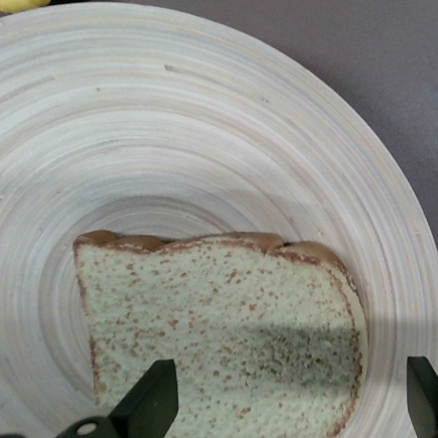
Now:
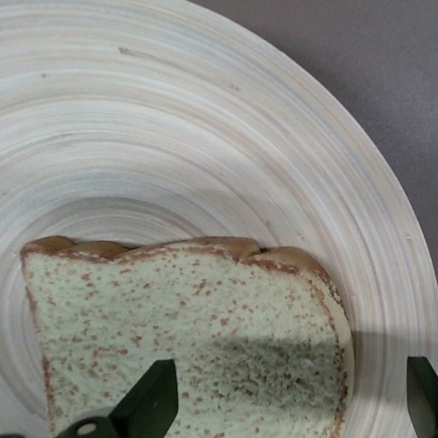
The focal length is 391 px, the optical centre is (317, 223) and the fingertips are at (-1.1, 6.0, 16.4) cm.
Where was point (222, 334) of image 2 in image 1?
[250, 318]
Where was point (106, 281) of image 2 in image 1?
[147, 270]
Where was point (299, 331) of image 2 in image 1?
[320, 316]
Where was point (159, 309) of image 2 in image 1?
[194, 296]
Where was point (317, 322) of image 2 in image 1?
[335, 308]
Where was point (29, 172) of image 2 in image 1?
[80, 174]
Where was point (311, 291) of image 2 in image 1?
[330, 280]
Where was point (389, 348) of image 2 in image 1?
[399, 333]
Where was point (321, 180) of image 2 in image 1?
[340, 182]
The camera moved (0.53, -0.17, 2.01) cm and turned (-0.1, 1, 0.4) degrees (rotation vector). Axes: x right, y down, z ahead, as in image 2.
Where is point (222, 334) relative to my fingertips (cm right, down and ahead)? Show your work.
Match in image 1: (250, 318)
Lens distortion: small
With the camera's turn undone = (250, 318) rotated by (0.1, -1, -0.4) degrees = (244, 318)
Shift in x = 244 - 222 = 22 px
Pixels from centre = 244 - 317 = -73 px
Depth = (focal length · move right - pixels from centre · move ahead) / shift = (391 · 0.53 - (-73) · 2.01) / 22 = (207.23 - (-146.73)) / 22 = 353.96 / 22 = 16.1 cm
Right of the camera = (x - centre x) · depth / focal length = (222 - 317) · 16.1 / 391 = -3.9 cm
Down from the camera = (y - centre y) · depth / focal length = (334 - 223) · 16.1 / 391 = 4.6 cm
Offset = (right, down, depth) - fingertips = (-3.9, 4.6, 16.1) - (-1.1, 6.0, 16.4) = (-2.8, -1.4, -0.3) cm
If I closed now, would that point be between the fingertips? maybe
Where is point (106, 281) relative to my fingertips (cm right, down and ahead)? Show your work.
Match in image 1: (147, 270)
Lens distortion: small
With the camera's turn undone = (147, 270) rotated by (0.1, -1, -0.4) degrees = (139, 271)
Shift in x = 139 - 106 = 33 px
Pixels from centre = 139 - 317 = -178 px
Depth = (focal length · move right - pixels from centre · move ahead) / shift = (391 · 0.53 - (-178) · 2.01) / 33 = (207.23 - (-357.78)) / 33 = 565.01 / 33 = 17.1 cm
Right of the camera = (x - centre x) · depth / focal length = (106 - 317) · 17.1 / 391 = -9.2 cm
Down from the camera = (y - centre y) · depth / focal length = (281 - 223) · 17.1 / 391 = 2.5 cm
Offset = (right, down, depth) - fingertips = (-9.2, 2.5, 17.1) - (-1.1, 6.0, 16.4) = (-8.1, -3.5, 0.7) cm
If I closed now, would that point be between the fingertips? no
